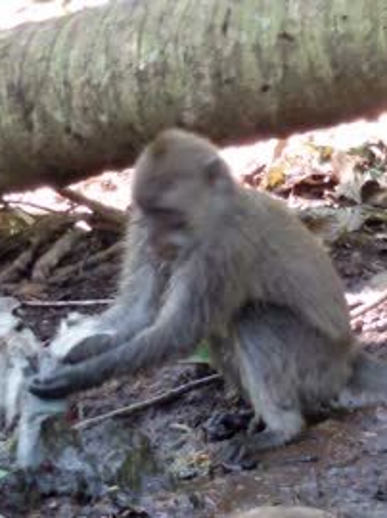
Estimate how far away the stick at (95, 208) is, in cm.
725.4
